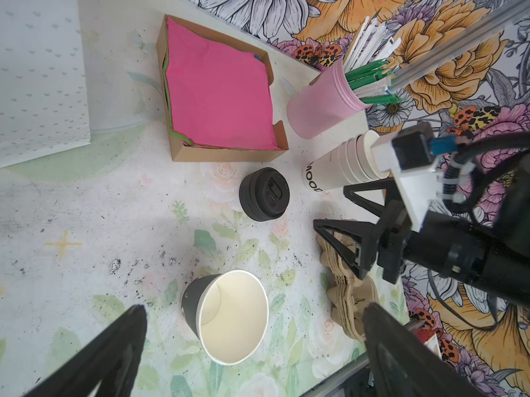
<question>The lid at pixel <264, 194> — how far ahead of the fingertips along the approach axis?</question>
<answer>28.5 cm</answer>
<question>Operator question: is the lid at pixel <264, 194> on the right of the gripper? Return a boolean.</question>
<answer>True</answer>
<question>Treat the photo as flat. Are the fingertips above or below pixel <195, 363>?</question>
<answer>Above</answer>
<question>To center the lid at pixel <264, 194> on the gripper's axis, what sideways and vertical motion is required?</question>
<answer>1.3 cm right / 9.1 cm down</answer>
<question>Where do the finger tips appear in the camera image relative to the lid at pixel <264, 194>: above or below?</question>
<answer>Below</answer>
